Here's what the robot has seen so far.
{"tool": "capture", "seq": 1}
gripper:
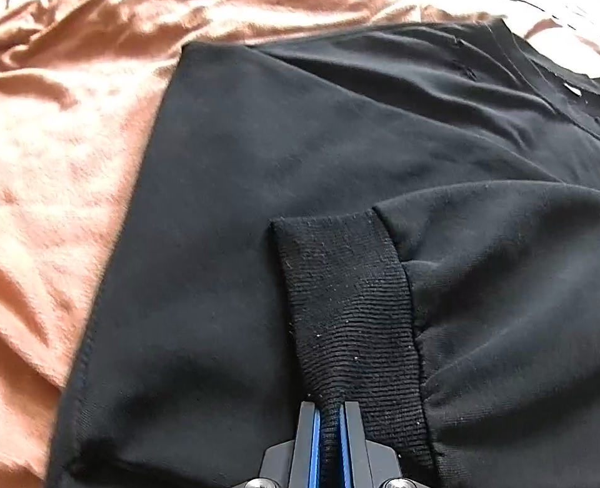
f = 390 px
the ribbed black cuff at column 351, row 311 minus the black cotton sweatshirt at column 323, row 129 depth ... -6.3cm
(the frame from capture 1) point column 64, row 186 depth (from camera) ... 17.7cm
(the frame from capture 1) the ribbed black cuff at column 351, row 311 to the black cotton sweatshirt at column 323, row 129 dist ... 10.3cm
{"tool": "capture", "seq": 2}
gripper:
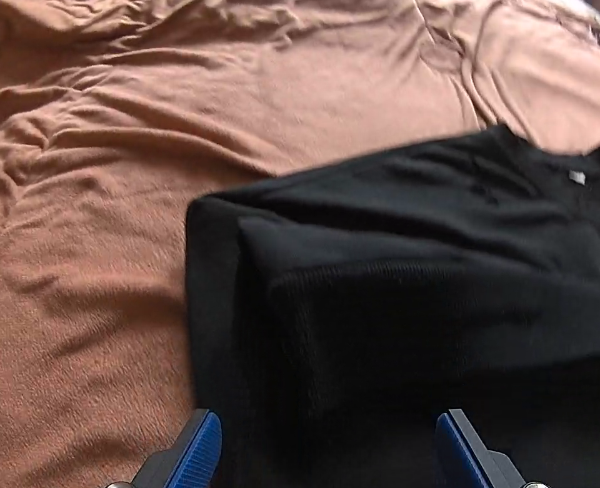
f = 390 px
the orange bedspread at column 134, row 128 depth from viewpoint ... 27.5cm
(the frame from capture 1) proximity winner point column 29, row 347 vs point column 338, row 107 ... Point column 29, row 347
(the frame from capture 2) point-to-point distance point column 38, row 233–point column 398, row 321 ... 23.8cm
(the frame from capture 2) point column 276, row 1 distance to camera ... 41.1cm
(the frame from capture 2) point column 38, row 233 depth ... 22.4cm
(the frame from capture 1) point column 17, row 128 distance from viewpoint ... 20.6cm
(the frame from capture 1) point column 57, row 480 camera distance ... 8.9cm
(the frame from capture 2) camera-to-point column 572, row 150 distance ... 31.2cm
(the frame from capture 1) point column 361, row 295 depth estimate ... 13.1cm
